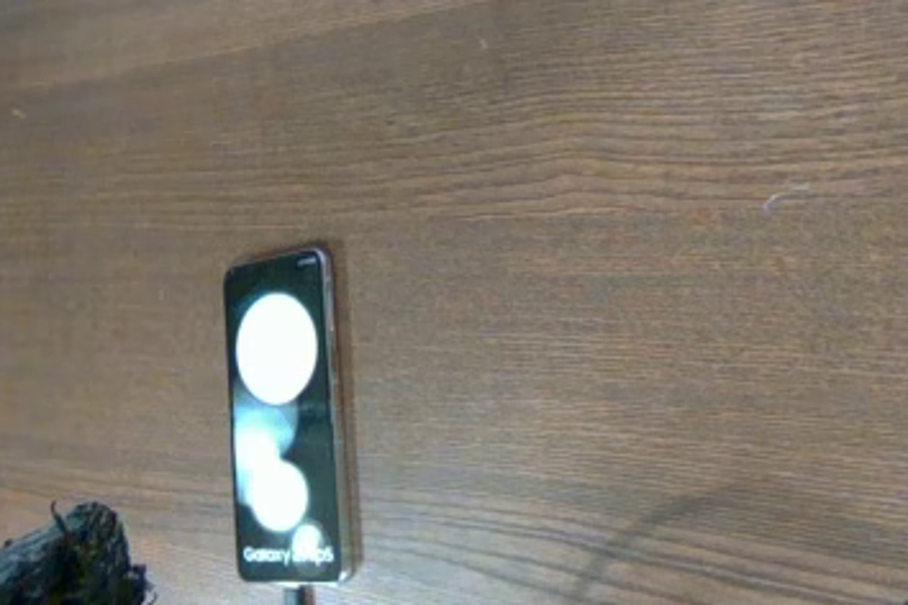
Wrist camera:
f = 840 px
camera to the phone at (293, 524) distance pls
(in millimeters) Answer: That's 412 millimeters.
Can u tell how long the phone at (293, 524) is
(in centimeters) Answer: About 16.5 centimeters.
